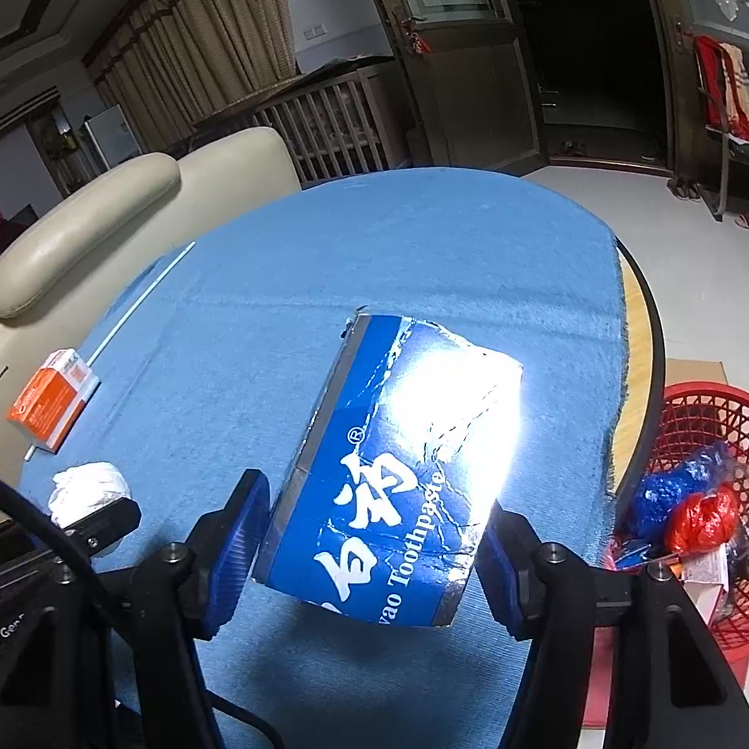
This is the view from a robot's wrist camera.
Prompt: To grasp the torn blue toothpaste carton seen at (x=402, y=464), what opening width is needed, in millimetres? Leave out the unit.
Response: 55

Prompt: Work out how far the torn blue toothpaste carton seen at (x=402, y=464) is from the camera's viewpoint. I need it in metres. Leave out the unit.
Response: 0.100

